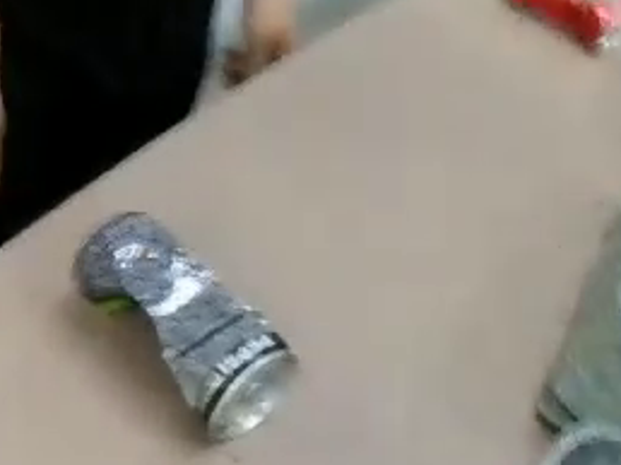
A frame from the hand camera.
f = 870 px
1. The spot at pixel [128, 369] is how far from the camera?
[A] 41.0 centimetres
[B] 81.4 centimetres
[A]
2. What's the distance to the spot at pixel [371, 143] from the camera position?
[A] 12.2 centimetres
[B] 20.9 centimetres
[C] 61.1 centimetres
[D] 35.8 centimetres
[C]
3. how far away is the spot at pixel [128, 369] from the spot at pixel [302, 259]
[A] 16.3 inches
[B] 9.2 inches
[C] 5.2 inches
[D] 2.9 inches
[C]
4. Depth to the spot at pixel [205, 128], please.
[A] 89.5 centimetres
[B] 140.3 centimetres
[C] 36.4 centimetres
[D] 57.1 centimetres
[D]
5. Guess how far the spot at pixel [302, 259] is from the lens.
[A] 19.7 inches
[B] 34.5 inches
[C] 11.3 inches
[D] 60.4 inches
[A]
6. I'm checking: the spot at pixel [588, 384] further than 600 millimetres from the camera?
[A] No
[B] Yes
[A]
